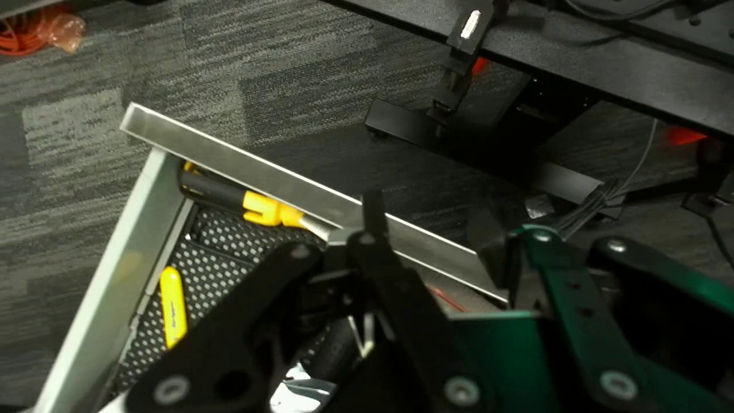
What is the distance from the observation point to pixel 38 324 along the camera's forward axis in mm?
1143

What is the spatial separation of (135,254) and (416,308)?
230mm

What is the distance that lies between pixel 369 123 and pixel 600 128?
0.54 m

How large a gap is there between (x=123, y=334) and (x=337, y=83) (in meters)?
0.89

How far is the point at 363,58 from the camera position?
106.7 centimetres

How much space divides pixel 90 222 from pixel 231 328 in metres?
1.28

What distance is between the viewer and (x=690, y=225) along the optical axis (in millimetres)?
943

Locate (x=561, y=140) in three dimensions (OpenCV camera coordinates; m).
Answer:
(0.451, -0.144, 0.990)

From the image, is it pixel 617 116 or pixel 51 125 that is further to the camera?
pixel 51 125

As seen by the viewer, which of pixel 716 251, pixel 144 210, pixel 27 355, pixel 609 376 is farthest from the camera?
pixel 27 355

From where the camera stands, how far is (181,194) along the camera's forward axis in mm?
273

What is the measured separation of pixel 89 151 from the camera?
1155mm

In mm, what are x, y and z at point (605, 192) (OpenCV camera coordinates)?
(338, -14, 602)

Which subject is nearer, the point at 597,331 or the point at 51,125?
the point at 597,331

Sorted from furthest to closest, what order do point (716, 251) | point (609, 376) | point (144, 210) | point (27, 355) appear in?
point (27, 355), point (716, 251), point (144, 210), point (609, 376)

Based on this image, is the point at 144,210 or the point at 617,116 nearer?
the point at 144,210

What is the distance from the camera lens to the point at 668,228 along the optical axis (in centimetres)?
94.7

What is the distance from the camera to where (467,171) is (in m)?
1.00

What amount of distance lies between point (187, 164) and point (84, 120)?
1.14 meters

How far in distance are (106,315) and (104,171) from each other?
1.06 metres

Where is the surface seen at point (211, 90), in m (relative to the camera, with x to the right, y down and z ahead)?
(-0.424, -0.297, 1.113)

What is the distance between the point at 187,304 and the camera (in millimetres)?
283

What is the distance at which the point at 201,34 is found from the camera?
1.13 metres
